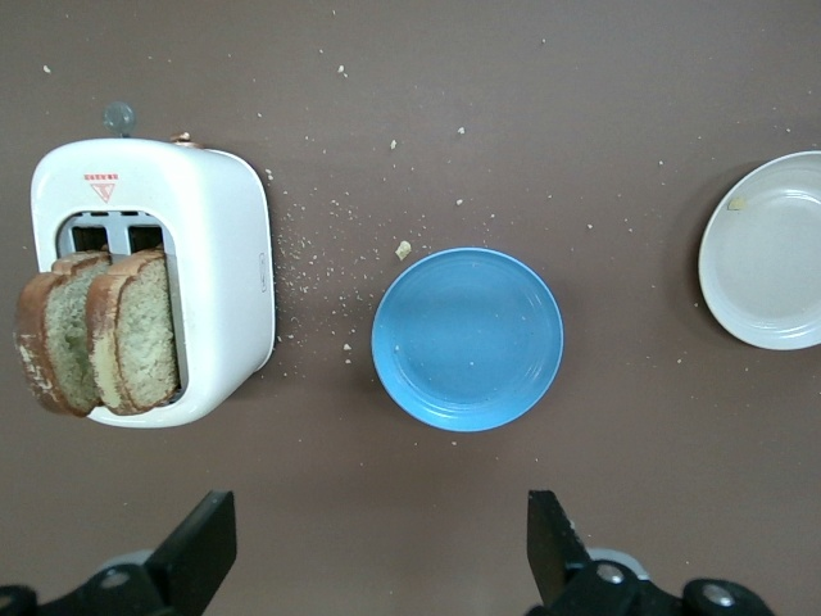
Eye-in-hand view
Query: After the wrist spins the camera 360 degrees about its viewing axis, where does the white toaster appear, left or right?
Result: left
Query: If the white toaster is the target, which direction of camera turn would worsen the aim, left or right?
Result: right
